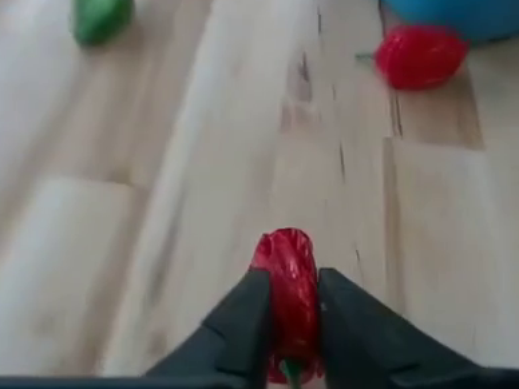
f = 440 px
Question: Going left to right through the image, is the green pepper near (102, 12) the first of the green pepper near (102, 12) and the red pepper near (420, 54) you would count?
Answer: yes

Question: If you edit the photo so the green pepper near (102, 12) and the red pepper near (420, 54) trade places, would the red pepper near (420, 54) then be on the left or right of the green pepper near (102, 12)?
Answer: left

